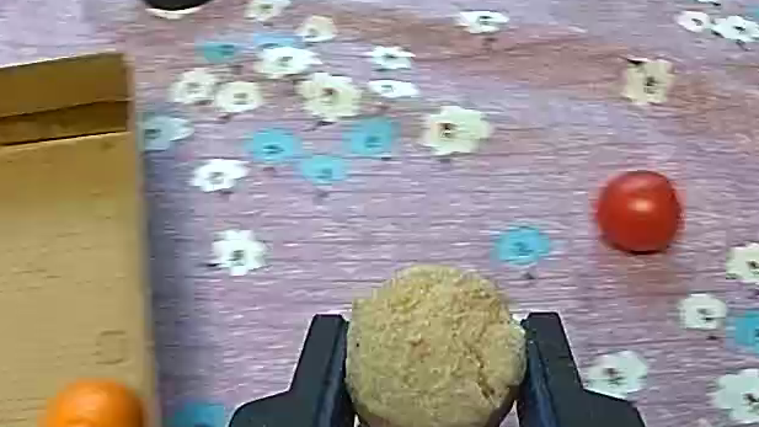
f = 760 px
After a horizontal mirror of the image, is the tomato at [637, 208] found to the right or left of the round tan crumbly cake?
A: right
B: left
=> B
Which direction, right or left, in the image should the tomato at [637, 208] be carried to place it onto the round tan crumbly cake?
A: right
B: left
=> B
